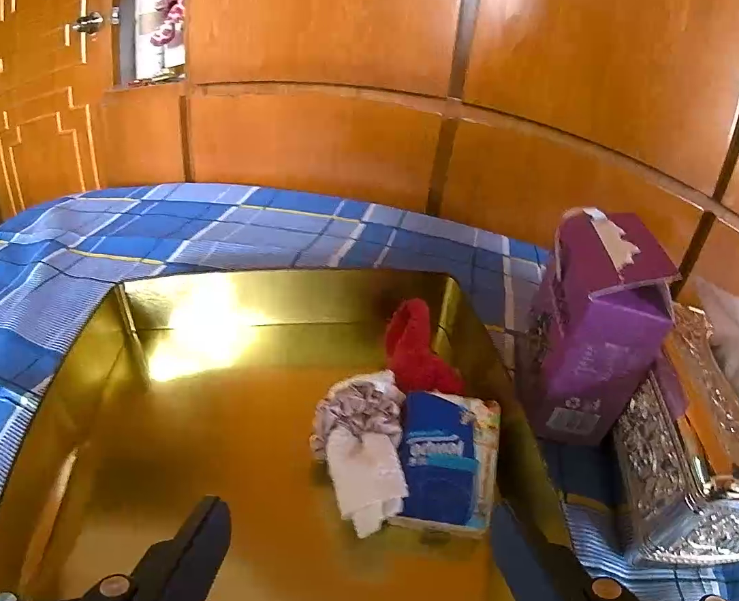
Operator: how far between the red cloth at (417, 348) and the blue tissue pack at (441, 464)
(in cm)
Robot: approx. 9.1 cm
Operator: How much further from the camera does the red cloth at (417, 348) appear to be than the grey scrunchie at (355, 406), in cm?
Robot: approx. 5.6 cm
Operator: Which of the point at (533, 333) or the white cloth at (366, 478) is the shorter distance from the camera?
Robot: the white cloth at (366, 478)
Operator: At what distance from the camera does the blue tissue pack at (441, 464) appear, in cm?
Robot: approx. 19.9 cm
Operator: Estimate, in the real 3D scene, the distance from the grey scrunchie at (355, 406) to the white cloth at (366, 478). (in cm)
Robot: approx. 4.4 cm
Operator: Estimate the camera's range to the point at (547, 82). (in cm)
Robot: approx. 43.6 cm
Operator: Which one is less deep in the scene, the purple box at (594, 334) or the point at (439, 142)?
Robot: the purple box at (594, 334)
